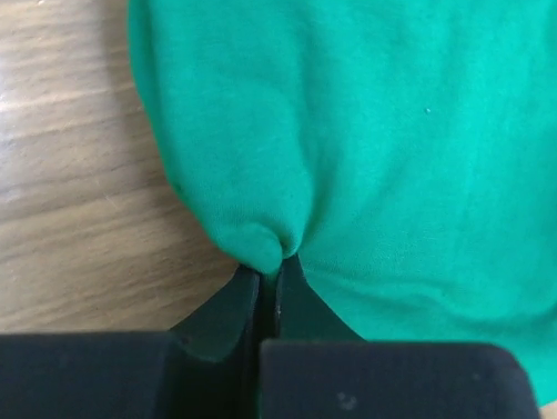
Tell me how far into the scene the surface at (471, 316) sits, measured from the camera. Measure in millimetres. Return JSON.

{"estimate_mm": 203}

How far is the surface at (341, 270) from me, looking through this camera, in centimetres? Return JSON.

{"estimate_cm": 16.2}

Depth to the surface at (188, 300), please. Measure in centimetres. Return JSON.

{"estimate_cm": 14.7}

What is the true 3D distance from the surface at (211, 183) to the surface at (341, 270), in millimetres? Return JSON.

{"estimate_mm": 62}

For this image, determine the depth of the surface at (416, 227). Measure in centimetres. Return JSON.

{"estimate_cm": 17.2}

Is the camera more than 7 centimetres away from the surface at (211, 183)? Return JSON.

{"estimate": true}

